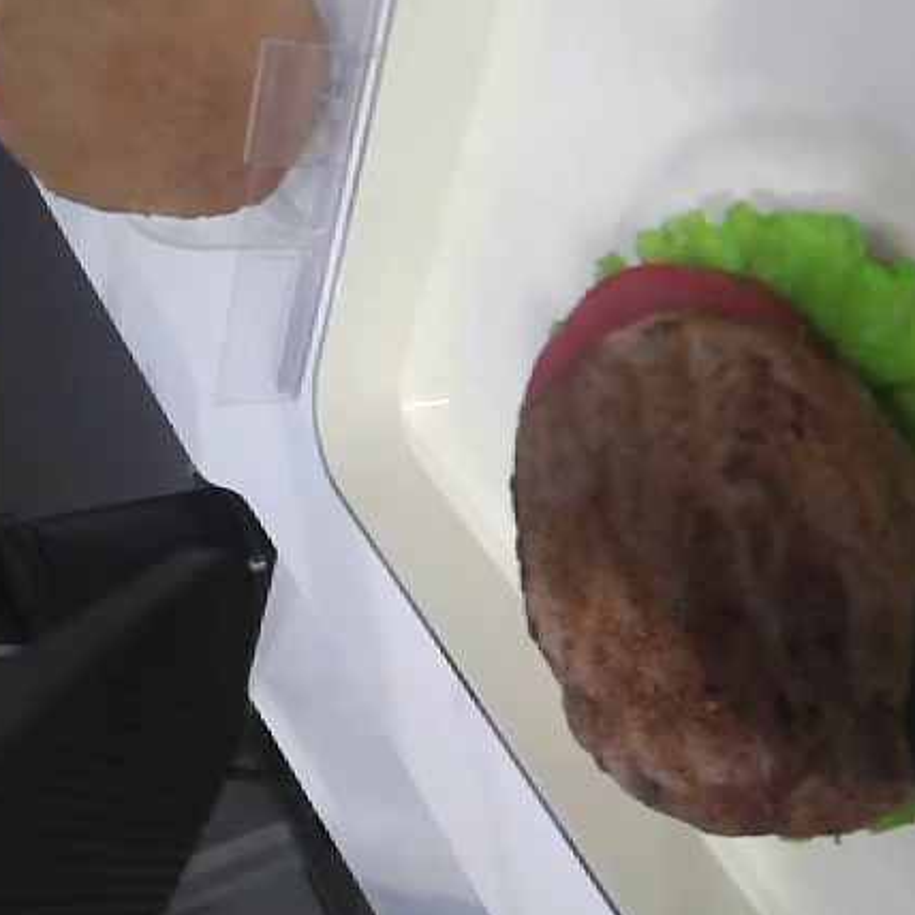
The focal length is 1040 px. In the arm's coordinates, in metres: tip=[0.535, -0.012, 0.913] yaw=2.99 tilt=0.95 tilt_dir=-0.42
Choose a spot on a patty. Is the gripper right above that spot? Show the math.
Patty: at (730, 522)
Spot straight below the gripper: (877, 532)
Error right in the picture: about -0.015 m
Error up in the picture: about 0.001 m
Picture right, in the arm's axes = (cos(yaw), sin(yaw)) = (cos(2.99), sin(2.99)) = (-0.989, 0.151)
Picture up, in the arm's axes = (-sin(yaw), cos(yaw)) = (-0.151, -0.989)
Move = error right * picture right + error up * picture up = -0.015 * (-0.989, 0.151) + 0.001 * (-0.151, -0.989) = (0.015, -0.003) m
New position = tip + move = (0.535, -0.012) + (0.015, -0.003) = (0.550, -0.015) m
Distance to move = sqrt(0.015^2 + (-0.003)^2) = 0.015 m
Lined up (within 0.02 m)? 0.015 < 0.02, so yes
